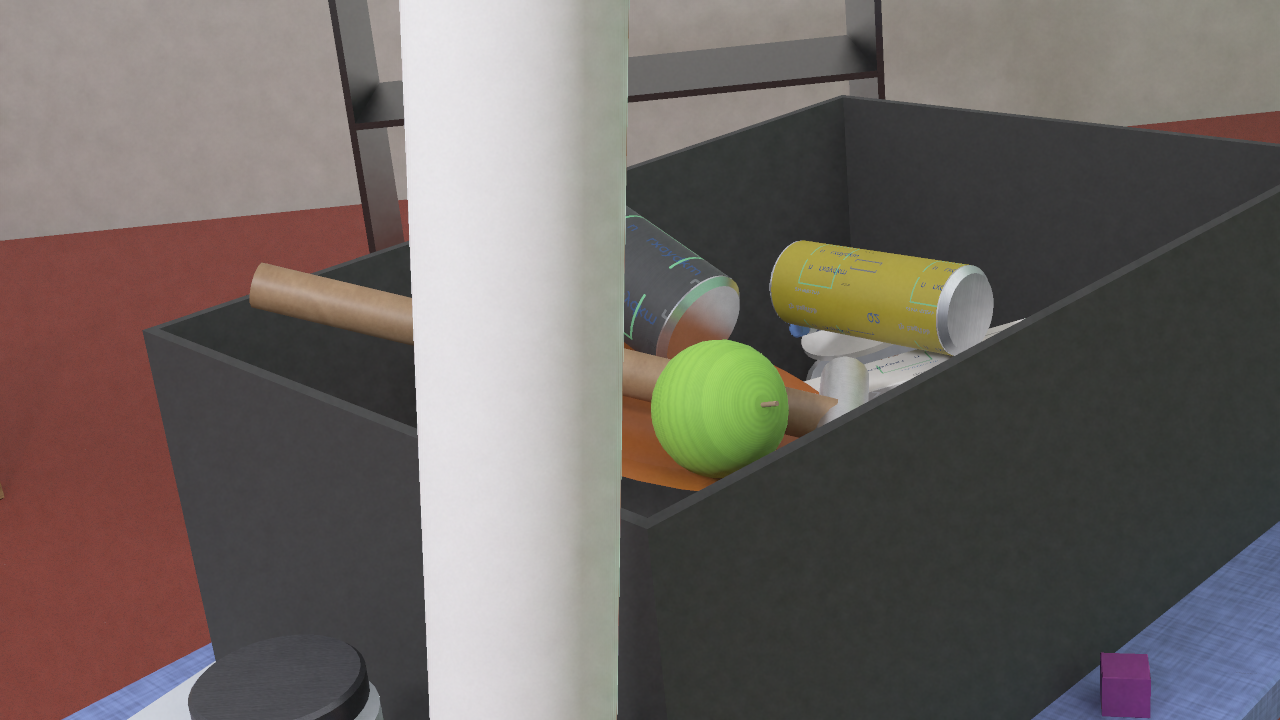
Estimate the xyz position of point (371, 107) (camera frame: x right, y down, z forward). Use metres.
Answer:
(-0.376, -0.354, 2.274)

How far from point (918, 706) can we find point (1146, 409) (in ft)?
0.717

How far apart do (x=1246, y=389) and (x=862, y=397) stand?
0.253 metres

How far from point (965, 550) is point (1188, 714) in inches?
6.84

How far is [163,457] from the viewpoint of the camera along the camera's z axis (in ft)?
9.322

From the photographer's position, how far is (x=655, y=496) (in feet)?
3.706

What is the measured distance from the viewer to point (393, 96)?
2.332 m

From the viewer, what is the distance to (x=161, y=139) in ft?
13.895

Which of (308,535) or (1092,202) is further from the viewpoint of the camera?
(1092,202)

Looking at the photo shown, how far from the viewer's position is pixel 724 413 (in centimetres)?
76.8

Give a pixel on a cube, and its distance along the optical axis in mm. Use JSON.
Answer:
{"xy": [1125, 685], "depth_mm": 836}

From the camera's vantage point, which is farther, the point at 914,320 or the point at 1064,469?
the point at 914,320

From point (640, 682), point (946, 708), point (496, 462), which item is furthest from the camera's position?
point (946, 708)

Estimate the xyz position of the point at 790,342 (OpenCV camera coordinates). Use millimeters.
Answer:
(118, -14, 1270)

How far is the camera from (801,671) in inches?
27.53

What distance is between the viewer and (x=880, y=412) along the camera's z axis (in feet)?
2.300

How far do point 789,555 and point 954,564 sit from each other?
0.125m

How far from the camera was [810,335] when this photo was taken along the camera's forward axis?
1115 millimetres
